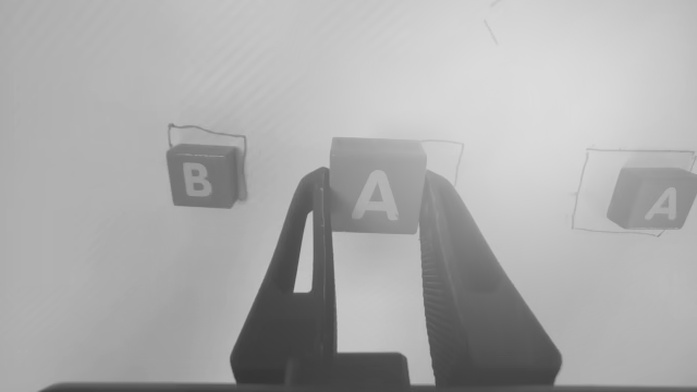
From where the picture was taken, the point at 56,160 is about 186 millimeters away.
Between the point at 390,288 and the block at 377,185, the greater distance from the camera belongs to the point at 390,288.
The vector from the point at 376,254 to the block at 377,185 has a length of 102 millimeters.
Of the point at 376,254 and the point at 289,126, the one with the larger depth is the point at 376,254.
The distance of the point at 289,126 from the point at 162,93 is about 64 millimeters.
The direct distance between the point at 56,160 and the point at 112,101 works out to 49 millimeters.
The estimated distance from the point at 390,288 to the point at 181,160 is 138 millimeters.
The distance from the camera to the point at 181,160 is 169 millimeters.
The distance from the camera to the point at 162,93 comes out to 171 millimeters.
